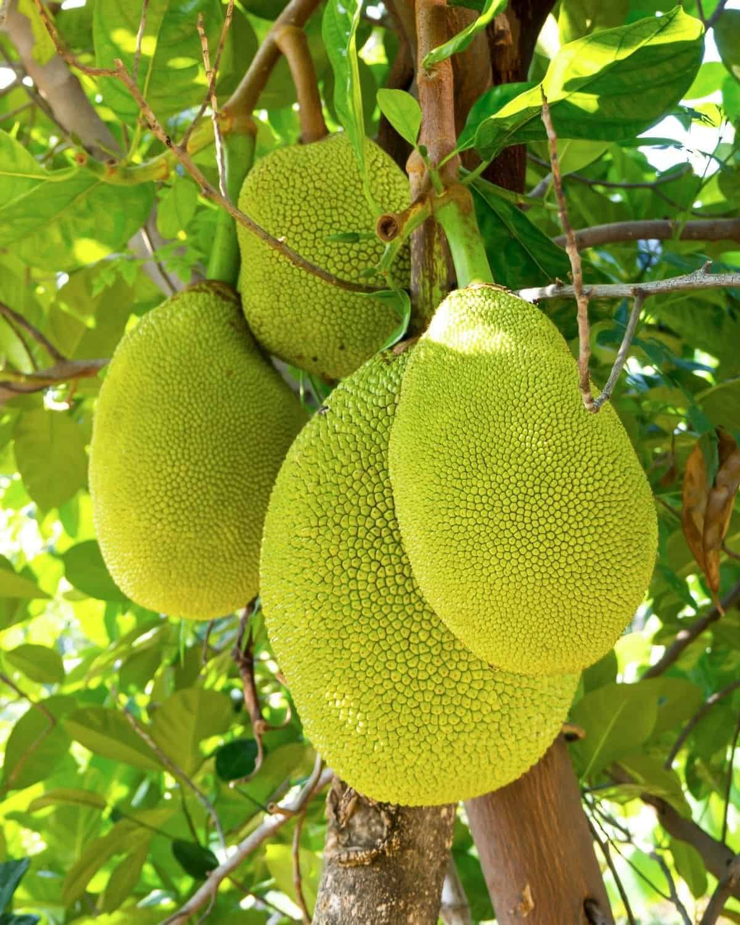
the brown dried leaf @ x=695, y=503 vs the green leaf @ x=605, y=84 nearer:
green leaf
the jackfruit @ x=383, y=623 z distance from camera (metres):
1.3
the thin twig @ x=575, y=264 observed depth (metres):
1.0
